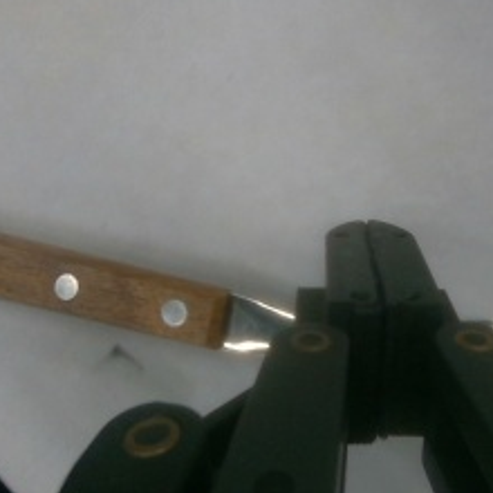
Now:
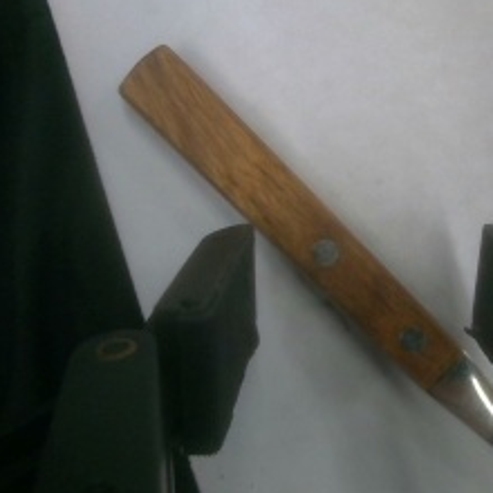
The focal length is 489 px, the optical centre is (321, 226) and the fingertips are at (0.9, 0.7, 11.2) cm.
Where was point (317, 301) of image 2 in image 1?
[108, 352]
